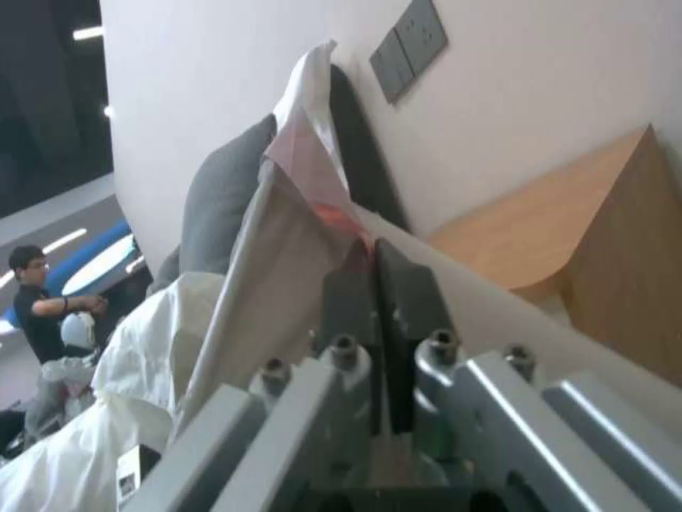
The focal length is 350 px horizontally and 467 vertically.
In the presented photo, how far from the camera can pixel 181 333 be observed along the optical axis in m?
0.340

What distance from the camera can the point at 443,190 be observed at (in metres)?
0.739

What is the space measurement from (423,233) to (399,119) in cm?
21.1

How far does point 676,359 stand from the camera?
0.370 metres

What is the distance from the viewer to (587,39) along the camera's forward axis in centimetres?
47.2

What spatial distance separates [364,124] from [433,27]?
0.797 feet

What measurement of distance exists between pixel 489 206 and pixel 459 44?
224mm

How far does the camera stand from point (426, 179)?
29.96 inches

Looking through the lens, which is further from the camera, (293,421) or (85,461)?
(85,461)

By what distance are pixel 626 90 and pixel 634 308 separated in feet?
0.852

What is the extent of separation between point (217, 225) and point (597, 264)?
1.570 feet

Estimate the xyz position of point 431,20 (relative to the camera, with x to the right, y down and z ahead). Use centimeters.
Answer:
(16.1, -31.7, 61.6)

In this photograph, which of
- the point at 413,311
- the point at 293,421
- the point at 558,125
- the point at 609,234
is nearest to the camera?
the point at 293,421

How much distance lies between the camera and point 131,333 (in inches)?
14.31

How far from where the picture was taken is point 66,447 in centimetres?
35.2

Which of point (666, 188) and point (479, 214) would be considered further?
point (479, 214)

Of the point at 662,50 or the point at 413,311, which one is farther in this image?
the point at 662,50

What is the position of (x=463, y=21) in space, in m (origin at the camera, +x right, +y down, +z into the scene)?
(0.207, -0.298, 0.582)

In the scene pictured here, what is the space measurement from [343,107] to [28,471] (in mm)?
714

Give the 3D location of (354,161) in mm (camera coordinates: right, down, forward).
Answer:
(30, -170, 830)

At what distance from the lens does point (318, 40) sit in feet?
2.696

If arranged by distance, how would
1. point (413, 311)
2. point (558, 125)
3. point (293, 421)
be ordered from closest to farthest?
point (293, 421), point (413, 311), point (558, 125)

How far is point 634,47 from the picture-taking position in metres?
0.441
